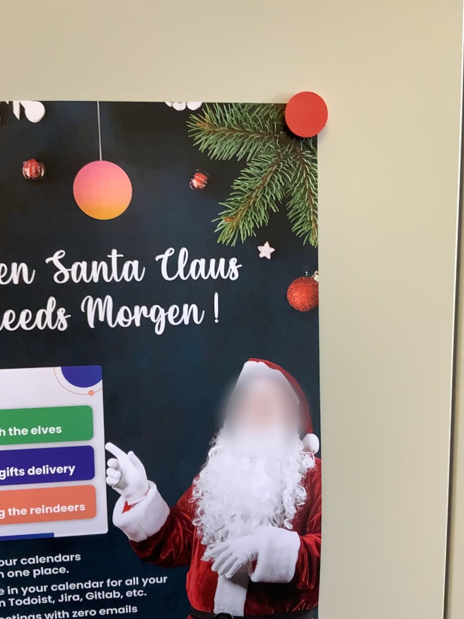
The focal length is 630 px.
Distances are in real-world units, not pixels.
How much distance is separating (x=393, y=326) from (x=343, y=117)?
0.50 feet

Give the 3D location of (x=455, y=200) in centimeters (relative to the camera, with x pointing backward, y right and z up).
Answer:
(-46, 16, 8)

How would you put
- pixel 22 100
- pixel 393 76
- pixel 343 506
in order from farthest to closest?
pixel 343 506
pixel 393 76
pixel 22 100

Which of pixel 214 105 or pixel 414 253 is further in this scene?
pixel 414 253

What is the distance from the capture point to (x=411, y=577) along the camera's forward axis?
49cm

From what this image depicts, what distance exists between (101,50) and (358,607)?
1.47ft

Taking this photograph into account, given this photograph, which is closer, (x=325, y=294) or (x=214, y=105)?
(x=214, y=105)

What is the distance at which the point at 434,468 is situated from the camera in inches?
19.1

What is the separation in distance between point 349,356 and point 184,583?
21 centimetres

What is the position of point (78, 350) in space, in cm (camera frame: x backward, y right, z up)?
(-43, -10, -3)

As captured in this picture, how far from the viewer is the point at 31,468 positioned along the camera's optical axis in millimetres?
431

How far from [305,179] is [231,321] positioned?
0.36ft

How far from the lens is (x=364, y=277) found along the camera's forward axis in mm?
459

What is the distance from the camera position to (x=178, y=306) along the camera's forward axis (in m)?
0.44

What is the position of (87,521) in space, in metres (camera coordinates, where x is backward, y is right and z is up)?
(-0.44, -0.10, -0.15)

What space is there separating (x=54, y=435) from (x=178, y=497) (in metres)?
0.10

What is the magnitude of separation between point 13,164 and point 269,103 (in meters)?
0.18

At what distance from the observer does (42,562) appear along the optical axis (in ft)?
1.47

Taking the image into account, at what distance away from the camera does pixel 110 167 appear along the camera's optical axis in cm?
42

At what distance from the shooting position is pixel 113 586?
0.46m

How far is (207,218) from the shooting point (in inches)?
17.1

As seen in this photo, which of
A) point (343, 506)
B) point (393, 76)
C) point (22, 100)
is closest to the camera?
point (22, 100)

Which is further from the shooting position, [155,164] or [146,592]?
[146,592]
